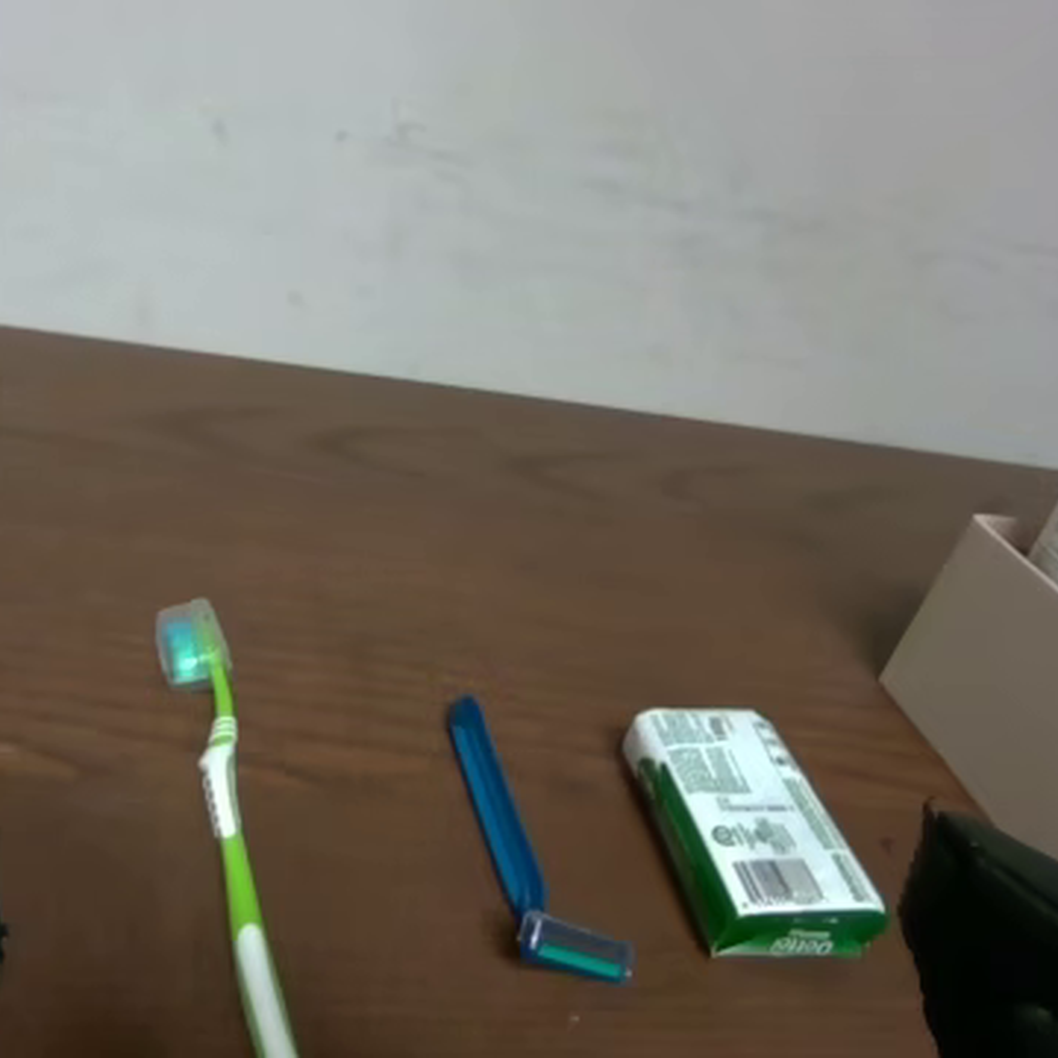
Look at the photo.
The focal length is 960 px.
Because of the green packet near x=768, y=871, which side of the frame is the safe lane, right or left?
Left
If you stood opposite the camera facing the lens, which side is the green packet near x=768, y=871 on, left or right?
Left
